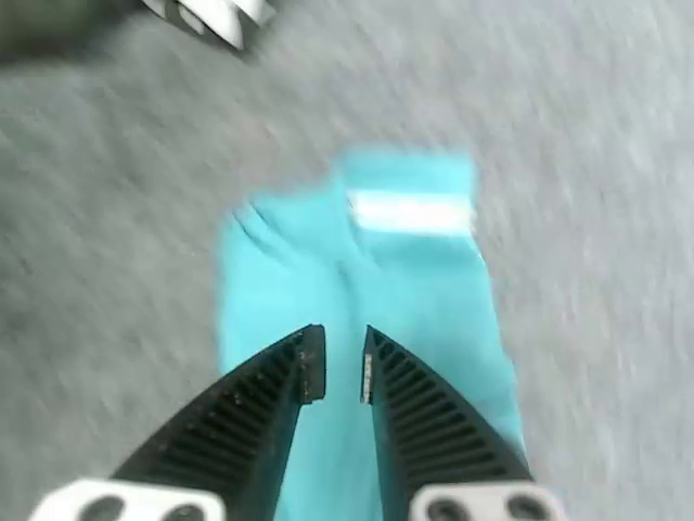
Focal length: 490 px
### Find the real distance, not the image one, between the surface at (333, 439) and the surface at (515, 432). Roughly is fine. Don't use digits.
eighty-five millimetres

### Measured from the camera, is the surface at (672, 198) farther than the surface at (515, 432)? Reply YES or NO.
YES

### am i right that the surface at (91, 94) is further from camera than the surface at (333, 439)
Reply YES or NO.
NO

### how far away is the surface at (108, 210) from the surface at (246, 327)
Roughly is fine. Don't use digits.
sixty-six millimetres

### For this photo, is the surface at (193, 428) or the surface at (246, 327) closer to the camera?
the surface at (193, 428)

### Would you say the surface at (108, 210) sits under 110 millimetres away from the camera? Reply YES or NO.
NO

